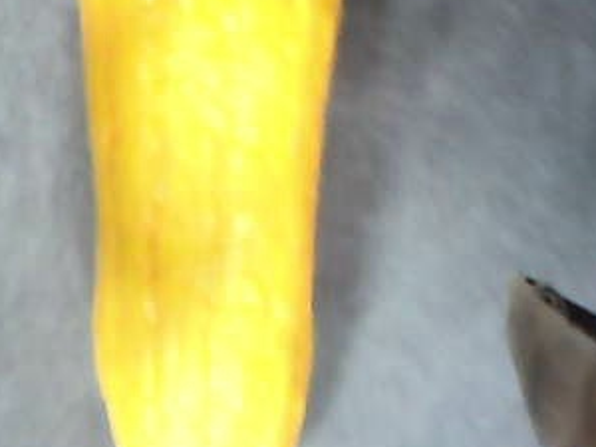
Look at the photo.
Question: So how far away from us is the corn located at [207, 149] in this picture (cm)? Reply in plain English.
Answer: I'd say 12.9 cm.

Question: Need depth of point [469, 382] from the camera. Report lengths in cm. Reply in plain English.
Answer: Close to 18.8 cm.

Question: Which is nearest the camera out of point [575, 410] and point [521, 142]? Reply in plain English.
Answer: Point [575, 410], it seems.

